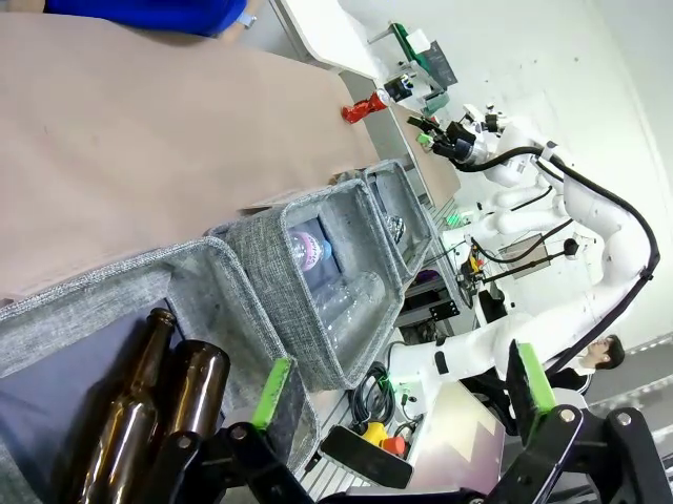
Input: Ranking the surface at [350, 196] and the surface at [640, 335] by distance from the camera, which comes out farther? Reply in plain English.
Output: The surface at [640, 335] is more distant.
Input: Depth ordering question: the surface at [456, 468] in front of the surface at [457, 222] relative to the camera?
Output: Yes
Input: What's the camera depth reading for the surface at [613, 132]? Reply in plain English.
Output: The surface at [613, 132] sits about 2.25 m away.
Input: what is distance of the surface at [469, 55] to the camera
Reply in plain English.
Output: Roughly 2.55 m from the viewpoint.
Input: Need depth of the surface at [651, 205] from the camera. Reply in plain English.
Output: It's about 2.24 m away.
